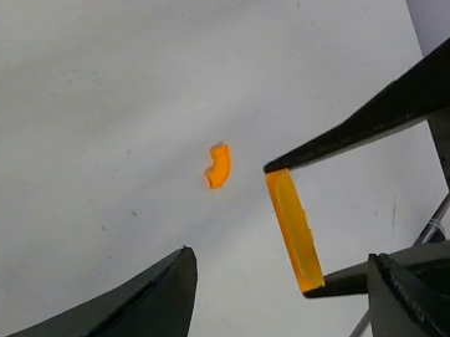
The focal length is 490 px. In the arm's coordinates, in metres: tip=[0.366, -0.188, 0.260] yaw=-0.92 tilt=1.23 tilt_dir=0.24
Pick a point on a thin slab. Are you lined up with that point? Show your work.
Thin slab: at (295, 230)
Where the gripper would land if it went straight down: (8, 266)
Error right in the picture: about 0.021 m
Error up in the picture: about 0.011 m
Picture right, in the arm's axes = (cos(yaw), sin(yaw)) = (cos(-0.92), sin(-0.92)) = (0.606, -0.796)
Picture up, in the arm's axes = (-sin(yaw), cos(yaw)) = (0.796, 0.606)
Move = error right * picture right + error up * picture up = 0.021 * (0.606, -0.796) + 0.011 * (0.796, 0.606) = (0.021, -0.010) m
Target = tip + move = (0.366, -0.188) + (0.021, -0.010) = (0.387, -0.198) m
Length of the move = sqrt(0.021^2 + (-0.010)^2) = 0.023 m
Lined up (within 0.02 m)? 0.023 >= 0.02, so no
